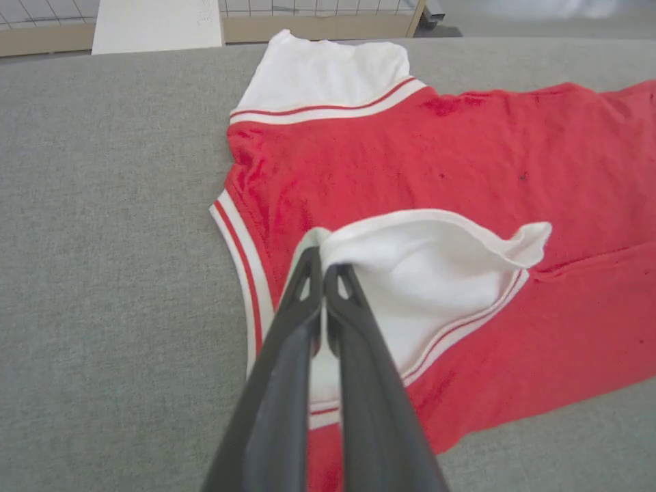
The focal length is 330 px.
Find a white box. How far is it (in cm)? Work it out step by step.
Position in the image: (158, 24)
Opposite edges: (95, 27), (222, 27)
Size in the image = 222 - 95 = 127 px
True size ≈ 23.5 cm
Depth = focal length · true size / size in the image = 330 · 23.5 / 127 = 61.1 cm
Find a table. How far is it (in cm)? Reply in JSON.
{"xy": [45, 206], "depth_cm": 21.2}
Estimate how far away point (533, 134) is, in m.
0.272
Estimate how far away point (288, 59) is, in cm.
29.4
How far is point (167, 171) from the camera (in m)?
0.228
